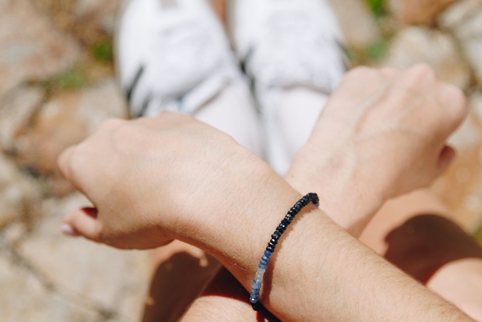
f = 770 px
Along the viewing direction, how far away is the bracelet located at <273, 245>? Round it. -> 36 cm
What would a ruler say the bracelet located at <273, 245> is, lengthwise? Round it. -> 6 cm
